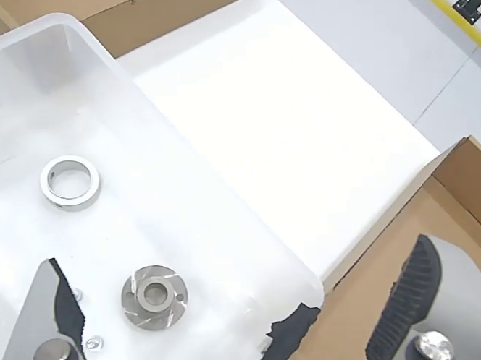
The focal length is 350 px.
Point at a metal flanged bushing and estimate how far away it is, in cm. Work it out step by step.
Position in the image: (153, 293)
Edges: (121, 297), (187, 297)
Span in pixels = 187 - 121 = 66 px
True span: about 5.5 cm
Depth = focal length * true span / span in pixels = 350 * 5.5 / 66 = 29.2 cm
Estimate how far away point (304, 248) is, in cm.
36.2
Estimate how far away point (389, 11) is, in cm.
142.2
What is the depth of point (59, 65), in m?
0.298
